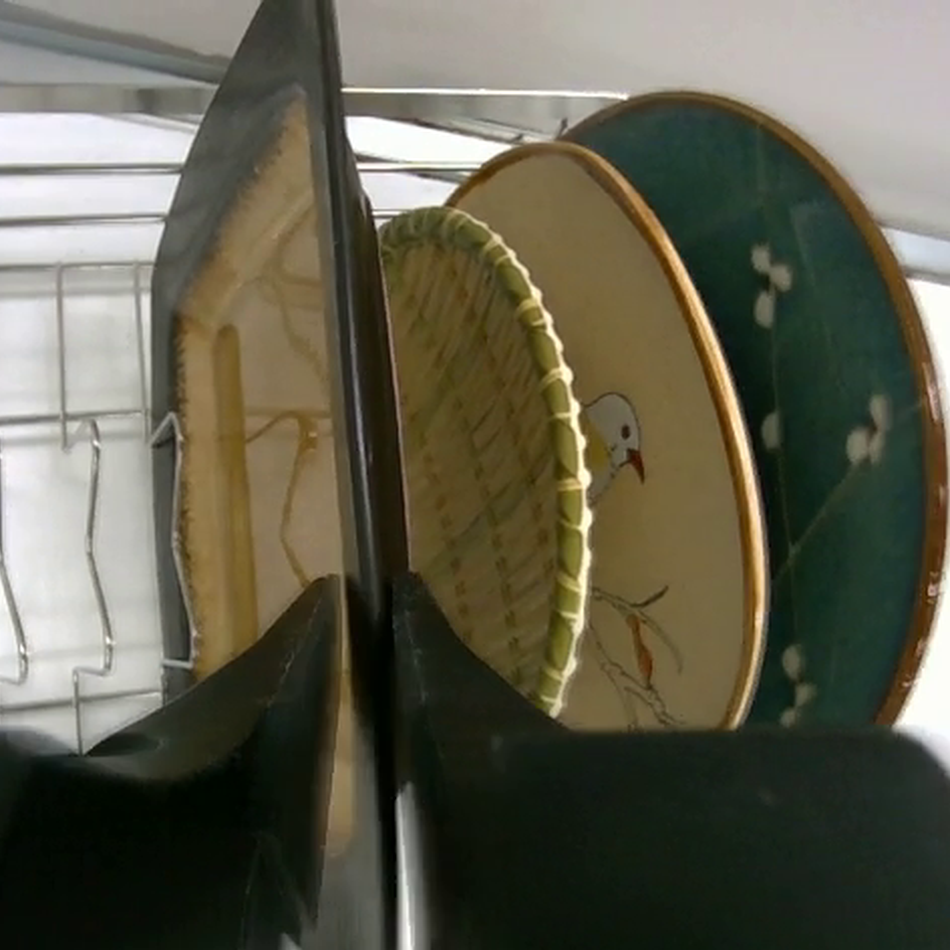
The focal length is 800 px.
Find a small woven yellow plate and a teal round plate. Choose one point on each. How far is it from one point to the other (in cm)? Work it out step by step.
Small woven yellow plate: at (496, 433), depth ~ 20.7 cm
Teal round plate: at (824, 343), depth ~ 17.0 cm
Difference across the image ~ 6.8 cm
Depth difference = 20.7 - 17.0 = 3.7 cm
Distance = sqrt(difference across the image**2 + depth difference**2) = sqrt(6.8**2 + 3.7**2) = 7.7 cm
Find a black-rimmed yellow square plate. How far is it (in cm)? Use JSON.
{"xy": [250, 403], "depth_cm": 21.3}
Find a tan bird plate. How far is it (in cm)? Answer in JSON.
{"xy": [653, 443], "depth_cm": 18.9}
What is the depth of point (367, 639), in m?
0.13
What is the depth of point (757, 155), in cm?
17.7
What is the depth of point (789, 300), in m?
0.18
